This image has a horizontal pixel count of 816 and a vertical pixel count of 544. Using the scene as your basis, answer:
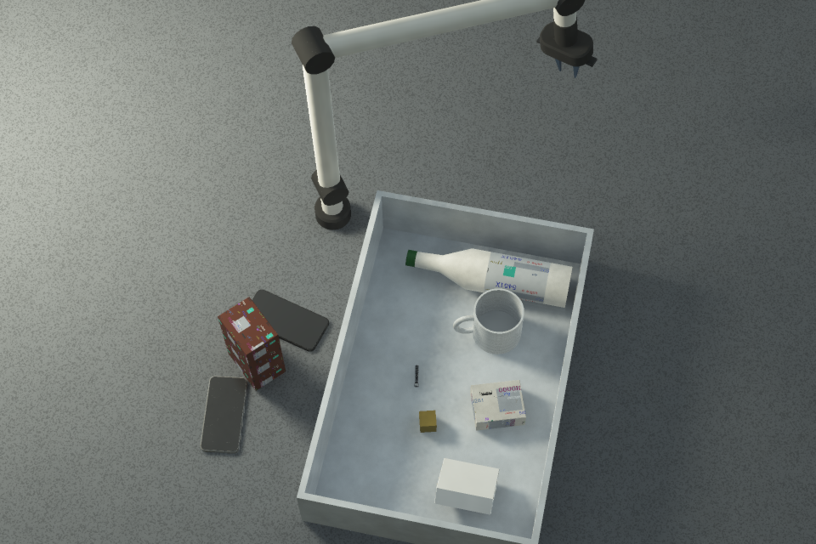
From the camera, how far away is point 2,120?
2856 millimetres

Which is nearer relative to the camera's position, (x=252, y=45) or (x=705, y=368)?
(x=705, y=368)

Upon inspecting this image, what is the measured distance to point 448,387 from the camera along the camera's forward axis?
257.4 centimetres

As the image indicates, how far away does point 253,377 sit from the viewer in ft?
8.295

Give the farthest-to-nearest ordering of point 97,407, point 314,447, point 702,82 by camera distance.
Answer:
point 702,82, point 97,407, point 314,447

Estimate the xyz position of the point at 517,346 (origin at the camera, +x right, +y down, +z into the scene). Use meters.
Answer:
(0.198, 0.135, 2.610)

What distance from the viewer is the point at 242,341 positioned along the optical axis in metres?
2.453

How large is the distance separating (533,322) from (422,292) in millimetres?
211

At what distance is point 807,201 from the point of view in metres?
2.748

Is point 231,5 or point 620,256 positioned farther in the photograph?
point 231,5

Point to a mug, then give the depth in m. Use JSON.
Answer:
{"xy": [495, 321], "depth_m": 2.629}

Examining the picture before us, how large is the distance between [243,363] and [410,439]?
322 millimetres

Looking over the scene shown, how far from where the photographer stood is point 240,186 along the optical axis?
277.8 cm

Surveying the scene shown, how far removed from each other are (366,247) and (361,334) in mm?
165

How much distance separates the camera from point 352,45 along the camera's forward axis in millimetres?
2289

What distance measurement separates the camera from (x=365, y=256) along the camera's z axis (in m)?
2.567

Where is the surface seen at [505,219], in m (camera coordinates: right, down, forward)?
(0.176, -0.095, 2.604)

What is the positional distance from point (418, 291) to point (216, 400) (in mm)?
422
